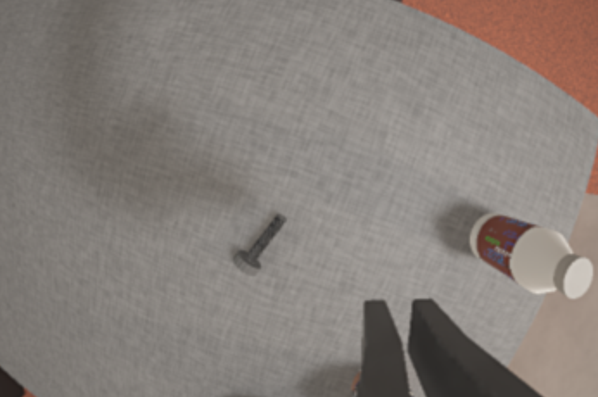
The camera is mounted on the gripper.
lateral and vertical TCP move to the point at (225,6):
left 13.3 cm, up 23.3 cm
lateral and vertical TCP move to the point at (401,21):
right 5.1 cm, up 20.8 cm
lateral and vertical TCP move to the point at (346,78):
left 0.6 cm, up 14.1 cm
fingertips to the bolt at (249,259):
22.1 cm
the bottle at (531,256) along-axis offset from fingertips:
10.8 cm
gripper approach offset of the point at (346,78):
21.6 cm
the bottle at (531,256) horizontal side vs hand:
right
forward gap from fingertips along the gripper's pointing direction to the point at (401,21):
21.6 cm
